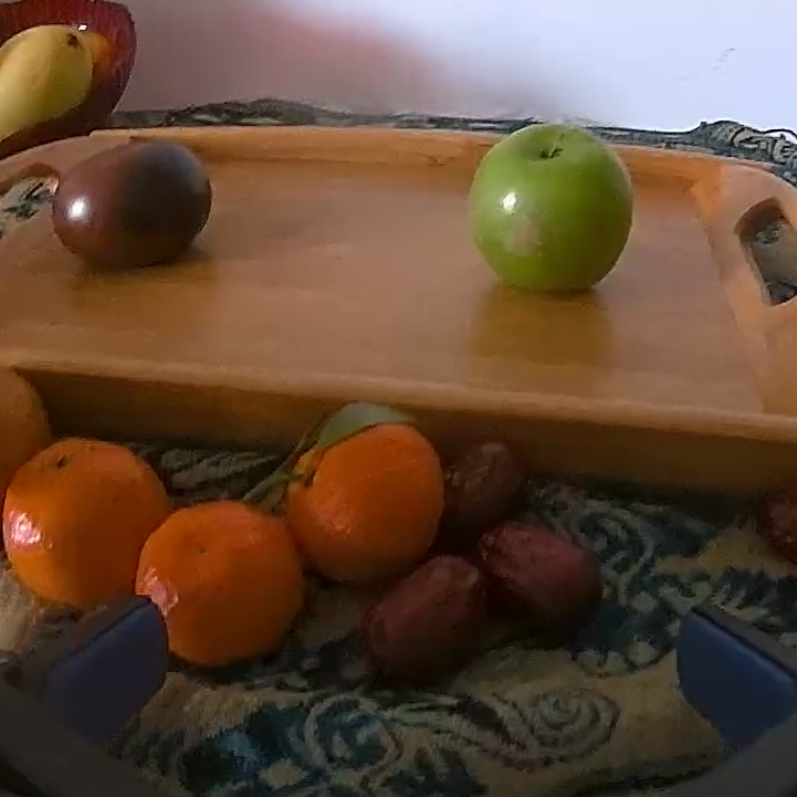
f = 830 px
Prompt: Someone meant to say 'the right one' of the apple and the small orange near [222, 573], as the camera sees them, but said 'the left one' by mistake. Which did they intend, the apple or the small orange near [222, 573]?
Response: The apple.

Prompt: If y counts upward from the bottom of the image, does min(y of the apple, y of the small orange near [222, 573]) equal the y of the apple?
Response: No.

Prompt: A scanner reads this picture one horizontal line at a time, beginning with the bottom line. Which of the apple or the small orange near [222, 573] does it reach first?
Response: The small orange.

Prompt: If this photo were flipped horizontally, which side would the apple be on, left or right?
Response: Left.

Prompt: Of the two sideways gaps around the small orange near [222, 573], is the gap to the left border the smaller one?
Response: Yes.

Prompt: Subtracting the camera distance of the small orange near [222, 573] from that of the apple, is the result negative or positive?
Response: Positive.

